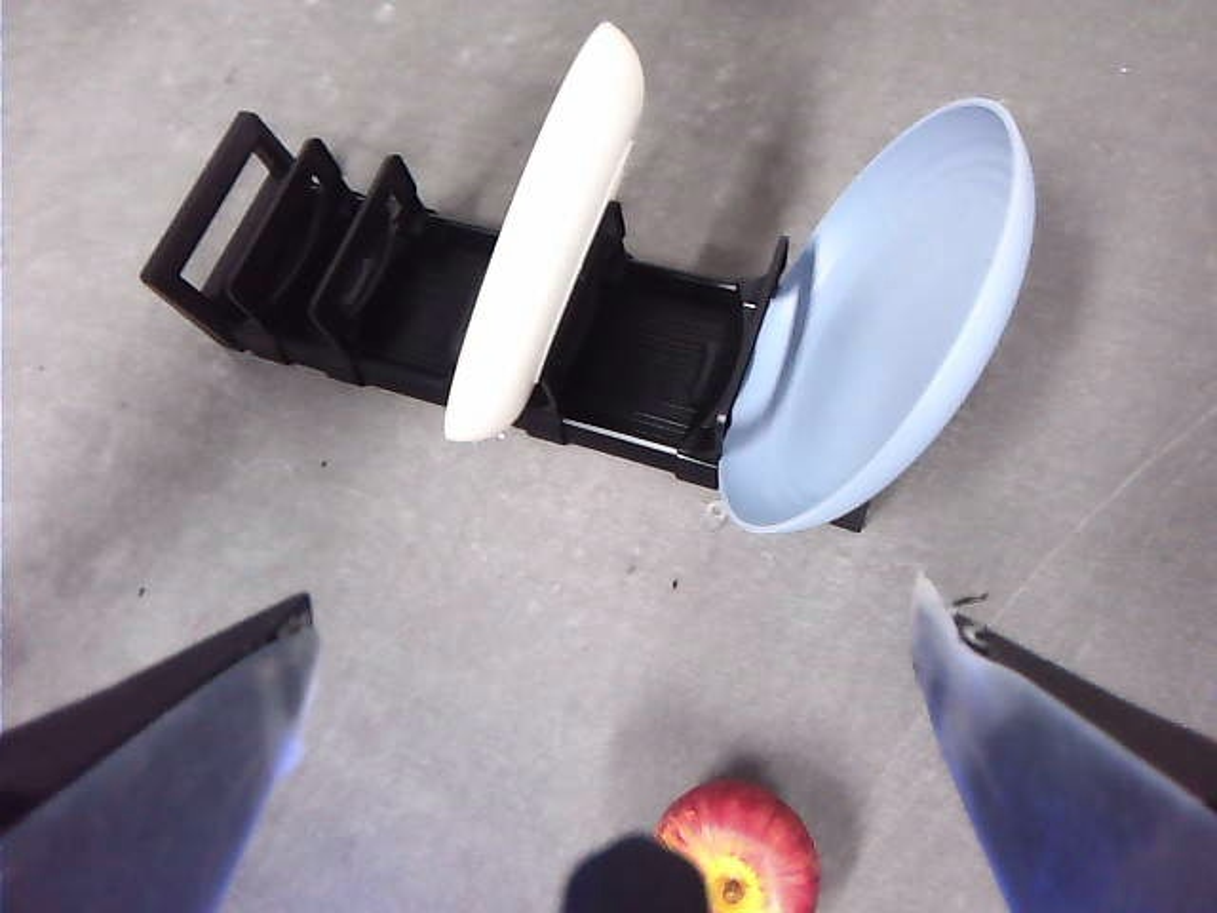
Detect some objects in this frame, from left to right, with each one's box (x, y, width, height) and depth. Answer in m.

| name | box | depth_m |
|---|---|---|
| black dish rack | [141, 112, 648, 375] | 0.474 |
| white plate | [445, 23, 200, 418] | 0.302 |
| light blue plate | [721, 99, 313, 434] | 0.351 |

